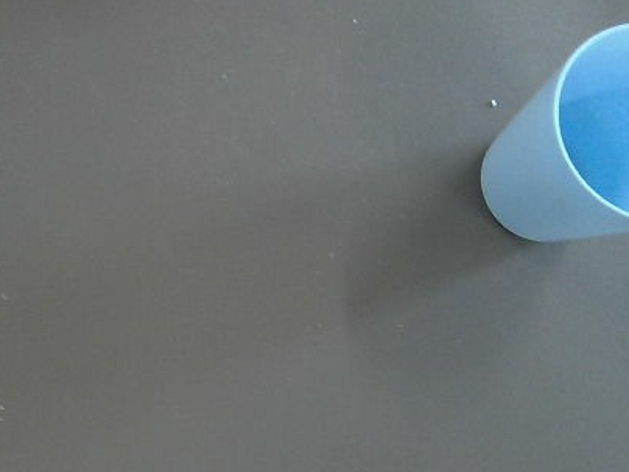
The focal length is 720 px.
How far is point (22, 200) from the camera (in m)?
0.320
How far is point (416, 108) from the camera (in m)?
0.344
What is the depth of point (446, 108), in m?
0.346
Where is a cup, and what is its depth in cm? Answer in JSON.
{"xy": [614, 150], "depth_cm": 32.4}
